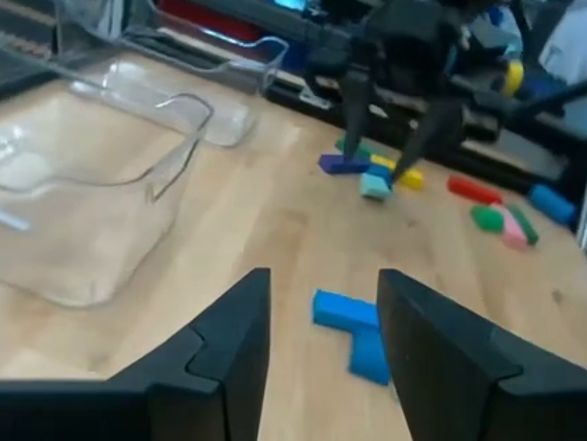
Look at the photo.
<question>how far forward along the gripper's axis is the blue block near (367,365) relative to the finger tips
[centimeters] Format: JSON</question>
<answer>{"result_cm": 16.3}</answer>
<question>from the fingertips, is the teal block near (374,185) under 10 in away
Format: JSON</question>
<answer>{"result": false}</answer>
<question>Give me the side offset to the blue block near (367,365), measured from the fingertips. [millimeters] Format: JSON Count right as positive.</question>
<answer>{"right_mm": 50}</answer>
